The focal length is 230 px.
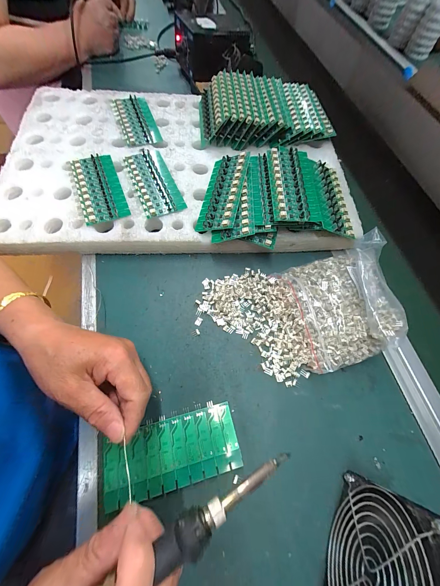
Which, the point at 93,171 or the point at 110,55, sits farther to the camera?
the point at 110,55

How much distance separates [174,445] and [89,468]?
0.298 feet

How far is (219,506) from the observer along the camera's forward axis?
14.2cm

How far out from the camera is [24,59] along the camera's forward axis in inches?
19.49

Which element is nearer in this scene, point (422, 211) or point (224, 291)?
point (224, 291)

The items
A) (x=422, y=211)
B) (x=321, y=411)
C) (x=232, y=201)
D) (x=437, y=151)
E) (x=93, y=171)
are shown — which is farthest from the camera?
(x=422, y=211)

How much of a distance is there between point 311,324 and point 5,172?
522 millimetres

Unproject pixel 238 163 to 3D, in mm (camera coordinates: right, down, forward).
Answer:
(29, -197, 350)

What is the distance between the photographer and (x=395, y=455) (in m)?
0.26

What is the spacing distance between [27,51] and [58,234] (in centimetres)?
52.0

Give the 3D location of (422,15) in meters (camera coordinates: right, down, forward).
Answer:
(0.560, -0.769, 0.634)

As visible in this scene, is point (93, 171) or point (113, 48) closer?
point (93, 171)

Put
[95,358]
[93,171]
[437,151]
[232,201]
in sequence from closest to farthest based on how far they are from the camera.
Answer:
[95,358], [232,201], [93,171], [437,151]

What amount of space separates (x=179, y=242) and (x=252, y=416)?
24.6 centimetres

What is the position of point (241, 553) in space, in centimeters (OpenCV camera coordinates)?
(2.1, 25.2, 22.2)

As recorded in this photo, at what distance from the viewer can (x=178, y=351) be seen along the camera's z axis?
297 mm

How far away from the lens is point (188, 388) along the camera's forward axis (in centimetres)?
27.9

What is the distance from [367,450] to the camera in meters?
0.26

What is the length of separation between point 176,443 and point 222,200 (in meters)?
0.31

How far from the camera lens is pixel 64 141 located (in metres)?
0.40

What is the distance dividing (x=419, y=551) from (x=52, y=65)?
93.8cm

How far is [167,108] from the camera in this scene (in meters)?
0.46

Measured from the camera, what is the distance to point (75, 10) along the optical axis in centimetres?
54.2
